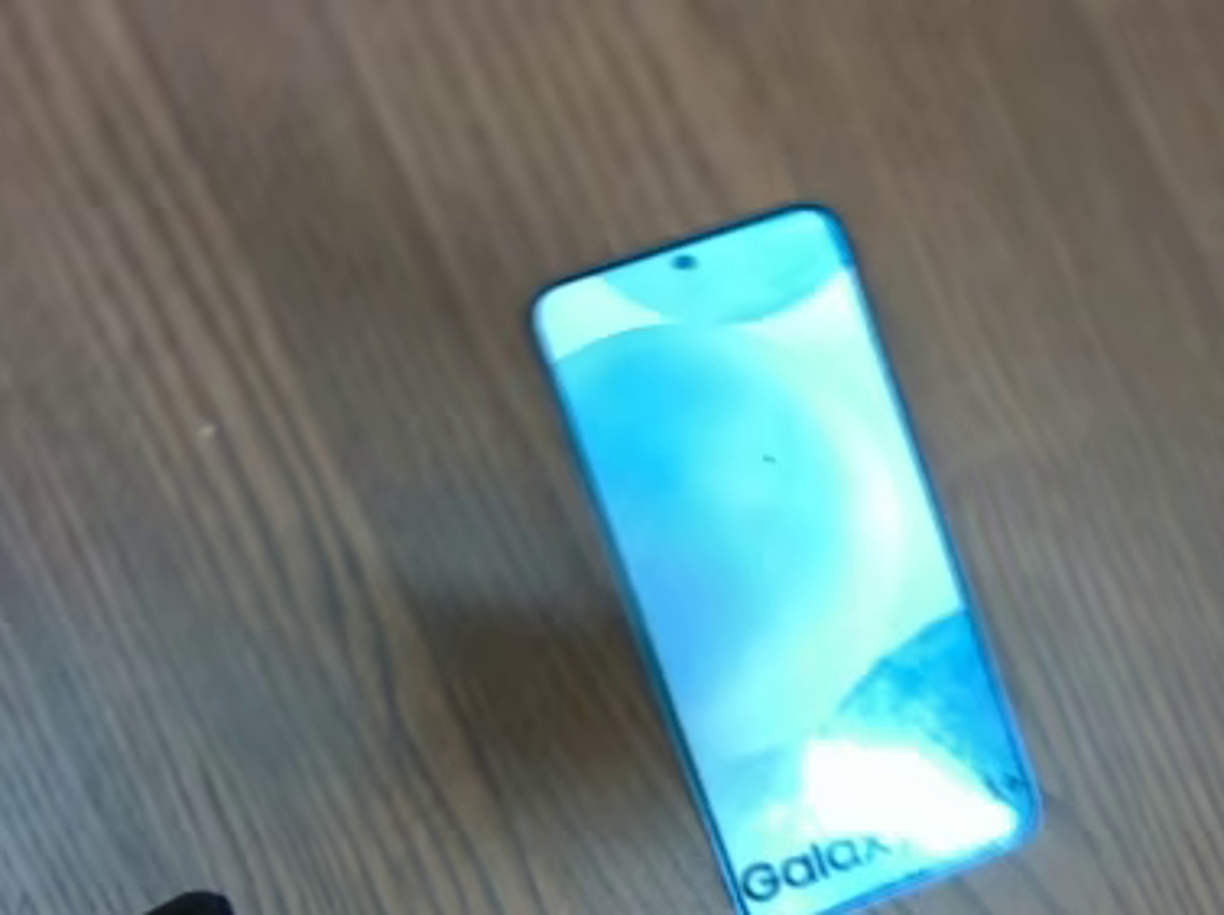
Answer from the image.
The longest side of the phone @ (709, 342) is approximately 161 mm.
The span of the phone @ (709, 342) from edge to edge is 75 mm.
